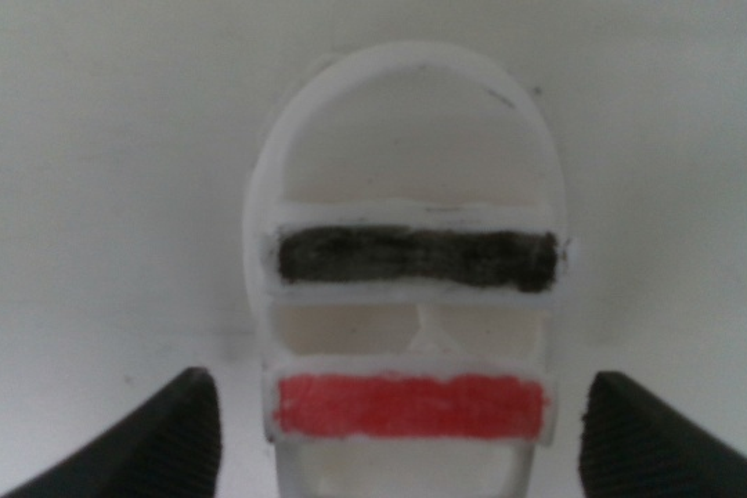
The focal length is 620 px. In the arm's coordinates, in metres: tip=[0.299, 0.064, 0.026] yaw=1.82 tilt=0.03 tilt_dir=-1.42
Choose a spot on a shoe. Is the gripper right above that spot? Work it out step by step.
Shoe: at (407, 305)
Where the gripper would land: (403, 414)
Offset right in the picture: about 0.001 m
Offset up in the picture: about 0.024 m
Picture right, in the arm's axes = (cos(yaw), sin(yaw)) = (cos(1.82), sin(1.82)) = (-0.247, 0.969)
Picture up, in the arm's axes = (-sin(yaw), cos(yaw)) = (-0.969, -0.247)
Move = offset right * picture right + offset up * picture up = 0.001 * (-0.247, 0.969) + 0.024 * (-0.969, -0.247) = (-0.024, -0.005) m
New position = tip + move = (0.299, 0.064) + (-0.024, -0.005) = (0.275, 0.059) m
Distance to move = sqrt((-0.024)^2 + (-0.005)^2) = 0.025 m
Lined up (within 0.02 m)? 0.025 >= 0.02, so no
